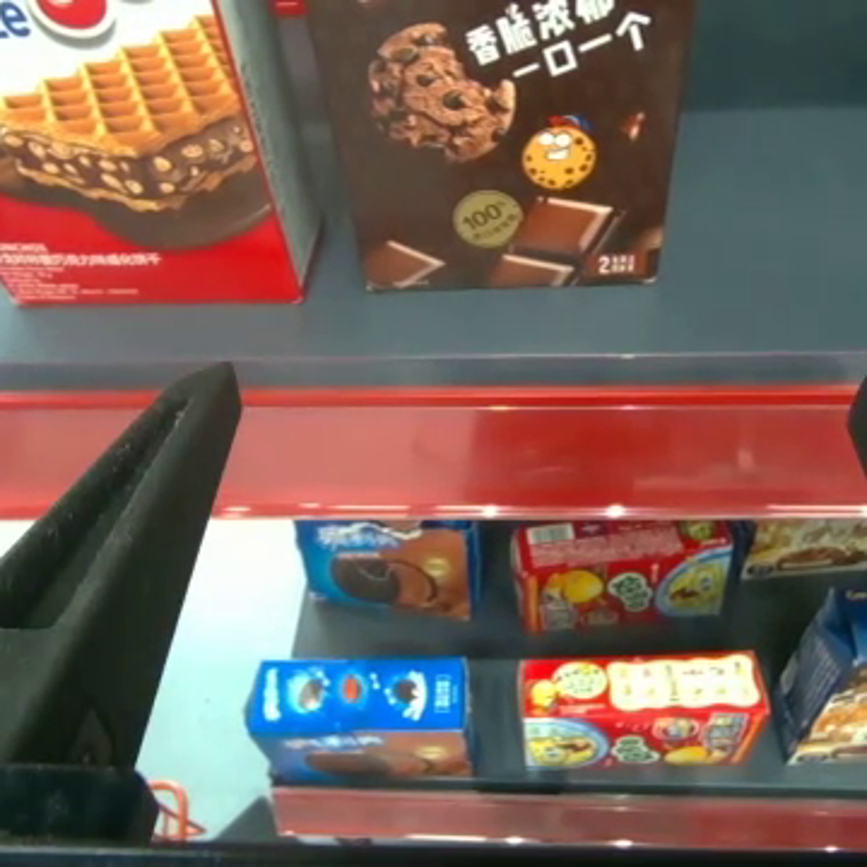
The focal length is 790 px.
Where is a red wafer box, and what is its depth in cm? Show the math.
Position in the image: (634, 709)
Opposite edges: (524, 717), (767, 706)
Apparent size = √((767 - 524)² + (717 - 706)²) = 243 px
Real size ≈ 13.8 cm
Depth = focal length · real size / apparent size = 790 · 13.8 / 243 = 44.9 cm
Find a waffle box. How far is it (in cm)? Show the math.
Position in the image: (499, 97)
Opposite edges: (338, 145), (675, 145)
Apparent size = 675 - 338 = 337 px
Real size ≈ 8.4 cm
Depth = focal length · real size / apparent size = 790 · 8.4 / 337 = 19.7 cm
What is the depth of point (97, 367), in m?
0.208
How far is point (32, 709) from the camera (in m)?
0.069
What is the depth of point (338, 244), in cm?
24.2
